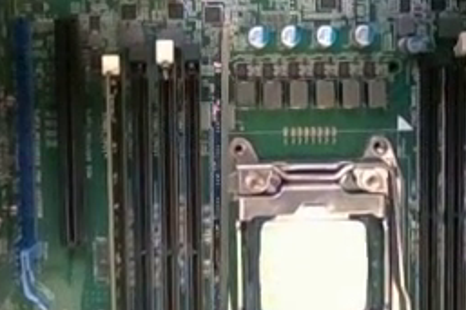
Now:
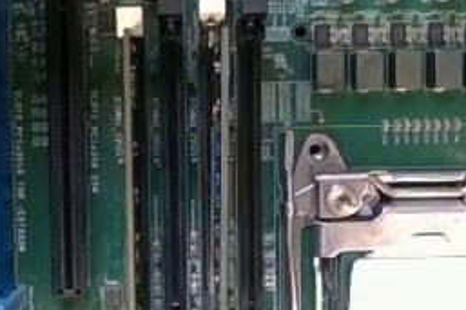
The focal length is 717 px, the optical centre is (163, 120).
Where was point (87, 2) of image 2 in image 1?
[83, 49]
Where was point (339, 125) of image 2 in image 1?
[254, 132]
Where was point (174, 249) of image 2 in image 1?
[142, 215]
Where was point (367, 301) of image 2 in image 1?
[272, 250]
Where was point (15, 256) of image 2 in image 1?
[35, 220]
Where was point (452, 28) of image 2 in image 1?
[330, 65]
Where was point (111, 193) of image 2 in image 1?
[99, 177]
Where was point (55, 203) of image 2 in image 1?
[62, 185]
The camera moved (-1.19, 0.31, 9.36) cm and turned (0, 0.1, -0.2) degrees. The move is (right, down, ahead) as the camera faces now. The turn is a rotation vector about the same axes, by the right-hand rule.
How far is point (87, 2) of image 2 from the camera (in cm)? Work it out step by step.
Match in image 1: (83, 49)
Lens distortion: small
With the camera's turn undone = (83, 49) rotated by (0, -0.1, 0.2) degrees = (82, 49)
Disparity in y = 49 − 2 = 47 px
Pixels from centre = 49 − 120 = -71 px
Depth = (focal length × move down − pixels from centre × move ahead) / disparity = (717 × 0.31 − (-71) × 9.36) / 47 = (222.27 − (-664.56)) / 47 = 886.83 / 47 = 18.9 cm
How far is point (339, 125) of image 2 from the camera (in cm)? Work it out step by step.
Match in image 1: (254, 132)
Lens distortion: small
With the camera's turn undone = (254, 132) rotated by (0, -0.1, 0.2) degrees = (253, 132)
Disparity in x = 253 − 339 = -86 px
Pixels from centre = 253 − 163 = 90 px
Depth = (focal length × move right − pixels from centre × move ahead) / disparity = (717 × (-1.19) − 90 × 9.36) / (-86) = (-853.23 − 842.4) / (-86) = -1695.63 / (-86) = 19.7 cm
